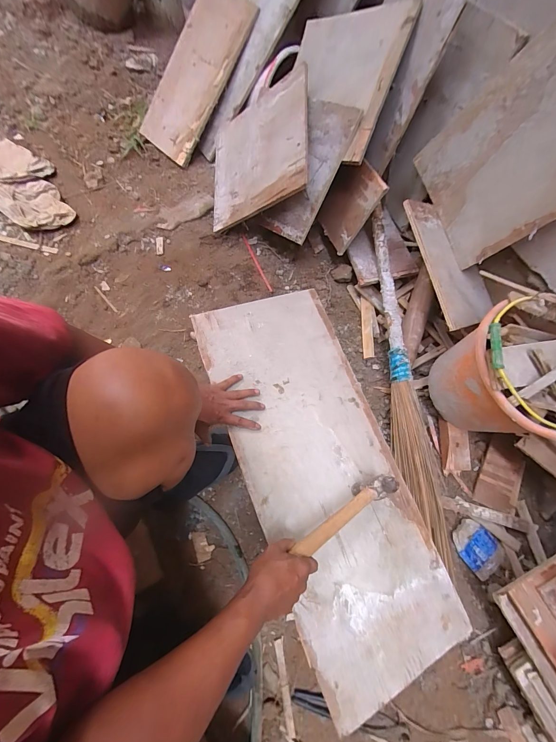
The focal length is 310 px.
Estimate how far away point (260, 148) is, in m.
0.812
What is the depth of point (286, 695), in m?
0.631
